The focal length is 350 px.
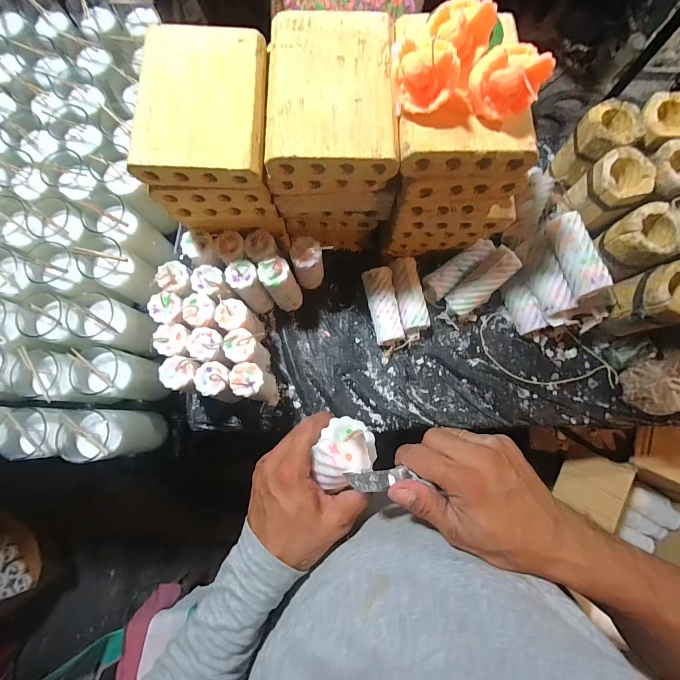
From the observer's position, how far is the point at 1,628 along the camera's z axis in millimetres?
1003

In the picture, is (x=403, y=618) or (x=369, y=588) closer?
(x=403, y=618)

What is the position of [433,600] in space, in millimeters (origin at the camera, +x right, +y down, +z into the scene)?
(63, 176, 234)

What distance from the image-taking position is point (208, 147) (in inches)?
17.06

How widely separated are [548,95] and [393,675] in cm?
212.1

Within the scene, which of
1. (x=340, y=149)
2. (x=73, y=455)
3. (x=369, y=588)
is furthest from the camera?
(x=73, y=455)

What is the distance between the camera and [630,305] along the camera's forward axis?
0.567 metres

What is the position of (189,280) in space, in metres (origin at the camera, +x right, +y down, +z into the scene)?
(-0.250, -0.099, 0.568)

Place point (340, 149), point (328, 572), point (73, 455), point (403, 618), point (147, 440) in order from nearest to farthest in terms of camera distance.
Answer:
point (403, 618)
point (328, 572)
point (340, 149)
point (73, 455)
point (147, 440)

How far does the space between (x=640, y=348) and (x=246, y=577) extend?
0.709m

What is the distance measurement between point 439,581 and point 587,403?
1.771 ft

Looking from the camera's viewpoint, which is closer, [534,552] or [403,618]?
[403,618]

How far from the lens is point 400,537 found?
11.24 inches

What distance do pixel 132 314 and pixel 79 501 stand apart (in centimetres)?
112.3

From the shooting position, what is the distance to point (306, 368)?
655 millimetres

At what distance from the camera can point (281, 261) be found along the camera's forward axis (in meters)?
0.567

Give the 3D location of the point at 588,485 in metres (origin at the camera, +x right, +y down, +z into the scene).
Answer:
(0.527, 0.308, 0.739)

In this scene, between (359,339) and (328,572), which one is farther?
(359,339)

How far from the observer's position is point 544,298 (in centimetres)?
59.7

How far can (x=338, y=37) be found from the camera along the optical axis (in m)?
0.436

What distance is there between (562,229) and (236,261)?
1.758ft

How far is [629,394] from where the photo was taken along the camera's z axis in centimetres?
60.2

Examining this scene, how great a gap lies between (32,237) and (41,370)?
241 millimetres
